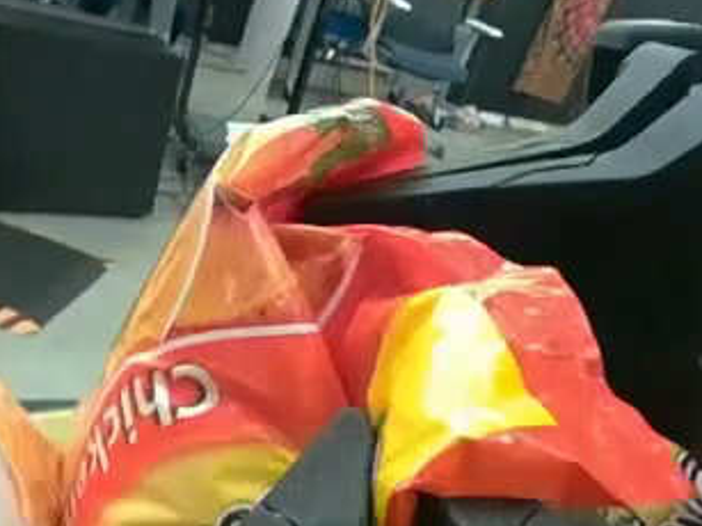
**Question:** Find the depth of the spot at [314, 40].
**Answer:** Roughly 332.9 centimeters from the viewpoint.

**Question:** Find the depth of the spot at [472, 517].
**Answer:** Roughly 7.0 centimeters from the viewpoint.

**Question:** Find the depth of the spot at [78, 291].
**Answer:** Roughly 196.5 centimeters from the viewpoint.

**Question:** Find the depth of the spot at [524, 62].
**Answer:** Roughly 542.9 centimeters from the viewpoint.

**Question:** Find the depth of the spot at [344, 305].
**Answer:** Roughly 11.8 centimeters from the viewpoint.

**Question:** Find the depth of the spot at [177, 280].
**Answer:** Roughly 11.7 centimeters from the viewpoint.

